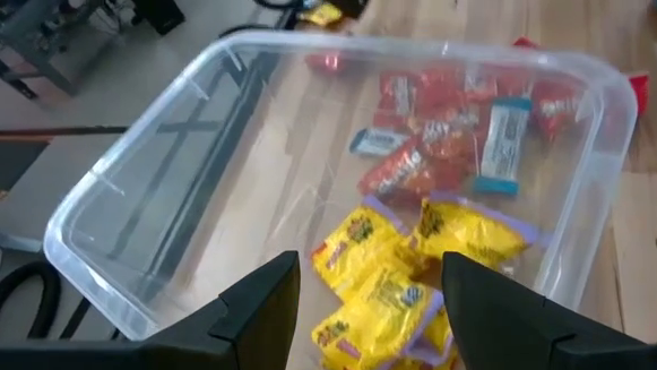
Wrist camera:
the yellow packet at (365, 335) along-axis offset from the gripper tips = 0.09 m
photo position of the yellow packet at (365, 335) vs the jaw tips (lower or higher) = lower
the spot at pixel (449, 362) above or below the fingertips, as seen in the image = below
